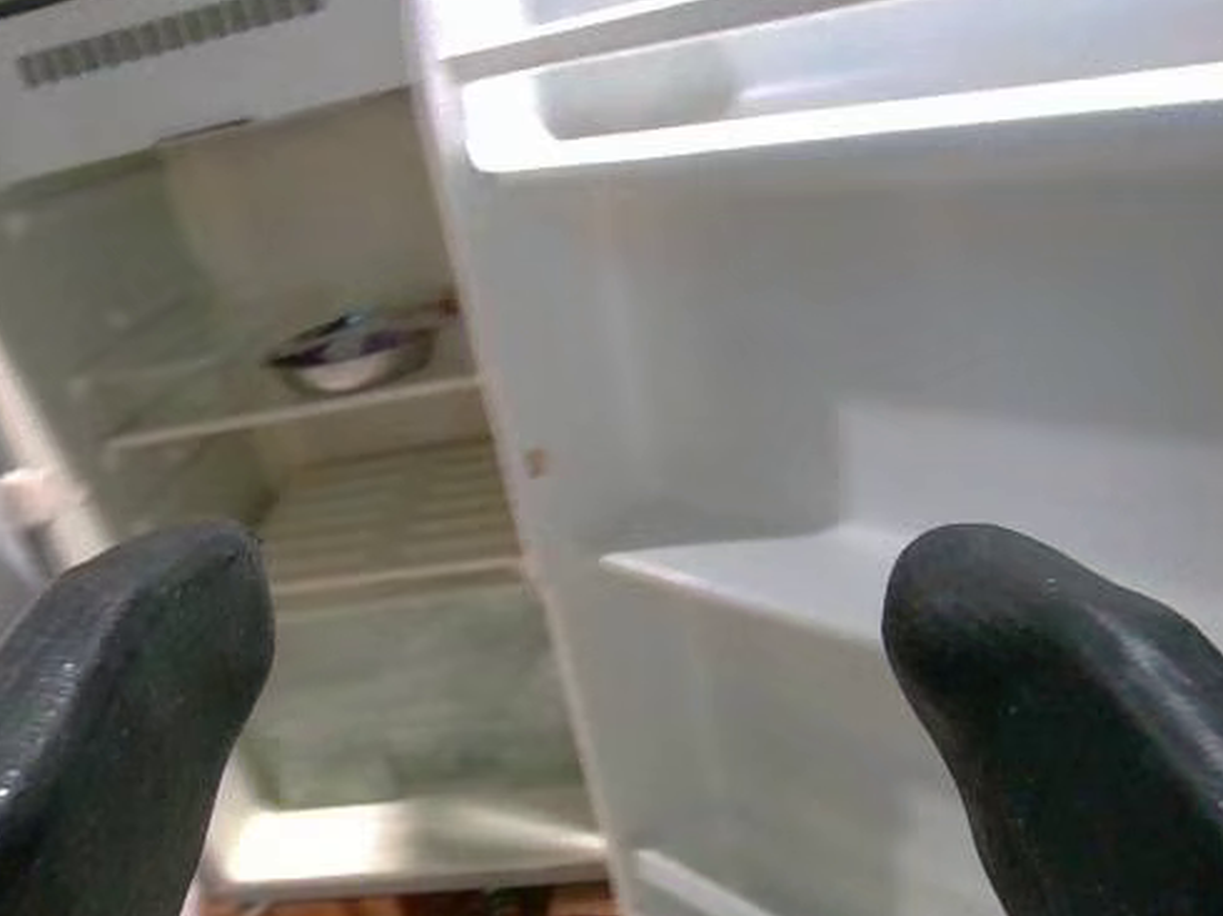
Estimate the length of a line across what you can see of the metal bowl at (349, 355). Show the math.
Real size: about 12.2 cm
Edges: (285, 380), (427, 325)
Size in the image = sqrt((427 - 285)^2 + (380 - 325)^2) = 152 px
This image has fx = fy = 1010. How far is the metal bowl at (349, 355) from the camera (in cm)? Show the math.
Distance from the camera = focal length * real size / size in the image = 1010 * 12.2 / 152 = 81.1 cm
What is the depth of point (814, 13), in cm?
33.0
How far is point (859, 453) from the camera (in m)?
0.47
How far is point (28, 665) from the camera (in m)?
0.07
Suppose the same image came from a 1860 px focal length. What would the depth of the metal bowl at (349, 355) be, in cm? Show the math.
Distance from the camera = focal length * real size / size in the image = 1860 * 12.2 / 152 = 149.3 cm
